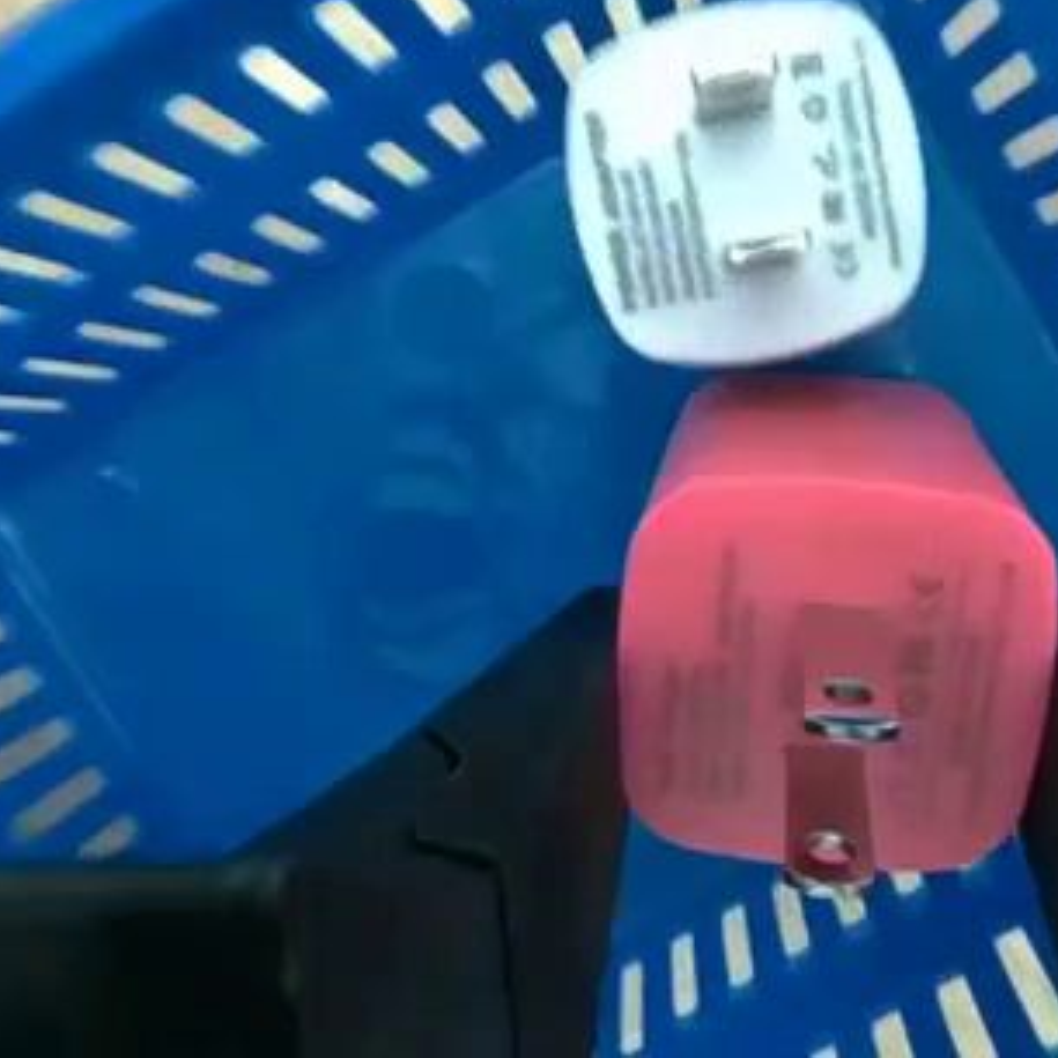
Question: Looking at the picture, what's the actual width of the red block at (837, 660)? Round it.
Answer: Around 3 cm, I'd say.

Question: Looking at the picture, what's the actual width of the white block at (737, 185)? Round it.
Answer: Around 3 cm, I'd say.

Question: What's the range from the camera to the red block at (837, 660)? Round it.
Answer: Around 9 cm.

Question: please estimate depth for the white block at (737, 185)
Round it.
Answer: I'd say 9 cm.

